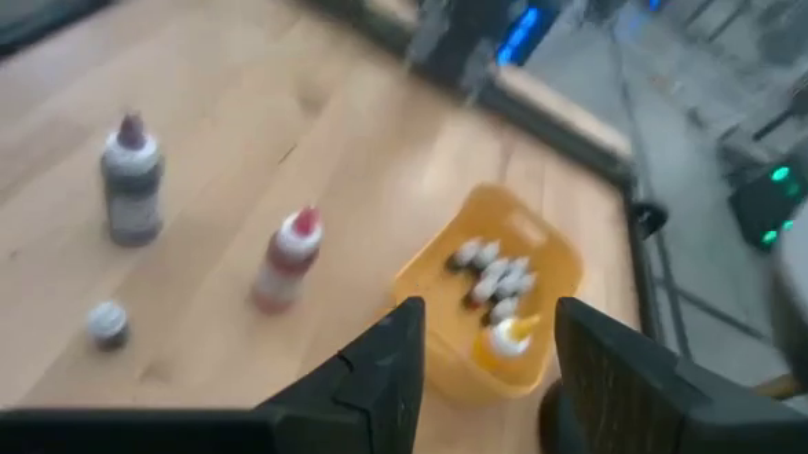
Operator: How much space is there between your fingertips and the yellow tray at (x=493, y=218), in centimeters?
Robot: 38.5
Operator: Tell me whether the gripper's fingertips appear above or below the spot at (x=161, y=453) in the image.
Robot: above
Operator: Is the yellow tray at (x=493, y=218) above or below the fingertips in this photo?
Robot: above
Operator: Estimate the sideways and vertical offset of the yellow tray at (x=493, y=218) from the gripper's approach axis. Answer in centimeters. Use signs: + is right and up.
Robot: [4.8, -8.6]
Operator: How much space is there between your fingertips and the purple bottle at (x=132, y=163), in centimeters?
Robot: 27.4
